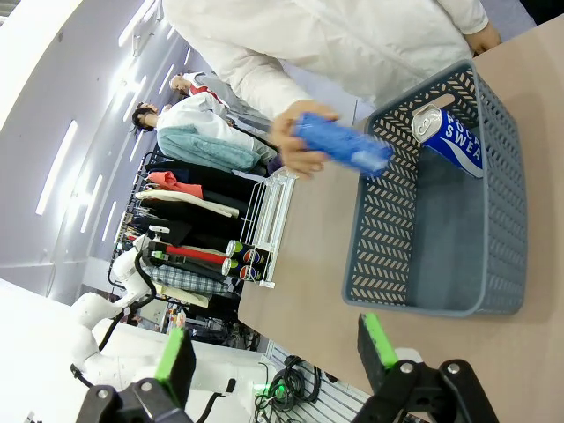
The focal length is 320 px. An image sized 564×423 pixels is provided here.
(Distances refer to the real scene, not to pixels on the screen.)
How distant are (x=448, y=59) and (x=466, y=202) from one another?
0.31 m

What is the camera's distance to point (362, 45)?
52.6 cm

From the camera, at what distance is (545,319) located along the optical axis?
275 millimetres

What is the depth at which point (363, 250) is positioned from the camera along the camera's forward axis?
0.45 meters

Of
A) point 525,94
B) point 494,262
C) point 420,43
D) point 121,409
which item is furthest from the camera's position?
point 420,43

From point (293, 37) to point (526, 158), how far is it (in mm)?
451

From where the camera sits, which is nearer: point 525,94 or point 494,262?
point 494,262

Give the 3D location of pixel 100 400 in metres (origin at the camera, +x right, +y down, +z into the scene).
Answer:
(-0.059, 0.060, 0.084)

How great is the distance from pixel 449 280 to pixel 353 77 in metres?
0.44

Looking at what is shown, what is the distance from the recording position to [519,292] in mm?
305

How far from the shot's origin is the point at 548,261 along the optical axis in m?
0.29

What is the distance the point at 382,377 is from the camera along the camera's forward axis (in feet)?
0.37

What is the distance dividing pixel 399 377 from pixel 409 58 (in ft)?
1.99

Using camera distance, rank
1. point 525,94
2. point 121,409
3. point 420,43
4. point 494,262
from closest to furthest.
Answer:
1. point 121,409
2. point 494,262
3. point 525,94
4. point 420,43

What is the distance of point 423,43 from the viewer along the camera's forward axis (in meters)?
0.50

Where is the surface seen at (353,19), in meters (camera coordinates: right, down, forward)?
(0.136, -0.359, 0.484)

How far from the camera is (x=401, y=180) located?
505 mm

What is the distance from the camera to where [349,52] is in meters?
0.55

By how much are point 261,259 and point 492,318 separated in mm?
804

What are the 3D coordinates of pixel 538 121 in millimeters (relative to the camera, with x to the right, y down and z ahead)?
(384, -147, 342)

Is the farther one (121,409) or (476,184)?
(476,184)

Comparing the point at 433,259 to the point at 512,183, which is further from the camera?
the point at 433,259

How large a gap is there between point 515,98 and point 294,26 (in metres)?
0.41
